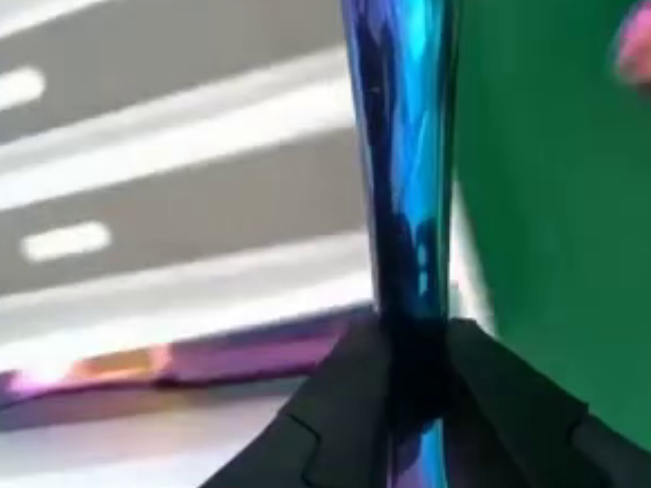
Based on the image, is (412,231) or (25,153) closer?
(412,231)

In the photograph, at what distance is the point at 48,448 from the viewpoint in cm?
30.7

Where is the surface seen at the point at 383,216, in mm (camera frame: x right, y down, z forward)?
(8, -4, 96)

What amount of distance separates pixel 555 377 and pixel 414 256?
0.575 feet

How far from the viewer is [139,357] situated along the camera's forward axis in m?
0.300

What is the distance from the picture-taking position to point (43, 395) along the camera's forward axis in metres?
0.328

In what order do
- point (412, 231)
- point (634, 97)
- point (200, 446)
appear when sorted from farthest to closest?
point (200, 446)
point (634, 97)
point (412, 231)

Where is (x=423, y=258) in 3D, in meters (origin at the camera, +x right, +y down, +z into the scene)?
(0.013, 0.002, 0.097)

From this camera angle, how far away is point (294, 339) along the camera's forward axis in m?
0.271

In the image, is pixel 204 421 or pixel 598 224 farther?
pixel 204 421

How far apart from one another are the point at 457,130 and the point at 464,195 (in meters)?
0.022

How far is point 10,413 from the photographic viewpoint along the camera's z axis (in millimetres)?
333

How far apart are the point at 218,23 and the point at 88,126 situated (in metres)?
0.066

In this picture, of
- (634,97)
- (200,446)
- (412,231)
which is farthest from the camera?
(200,446)

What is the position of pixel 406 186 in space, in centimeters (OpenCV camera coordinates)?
(1.1, -0.7, 9.3)

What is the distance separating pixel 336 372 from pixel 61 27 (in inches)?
8.36

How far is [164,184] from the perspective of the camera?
0.266 m

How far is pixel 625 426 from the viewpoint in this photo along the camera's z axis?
250 millimetres

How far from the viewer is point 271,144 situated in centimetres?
24.5

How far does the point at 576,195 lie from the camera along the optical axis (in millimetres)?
223

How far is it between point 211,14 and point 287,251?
8.4 centimetres

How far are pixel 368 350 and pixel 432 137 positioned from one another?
0.093 ft
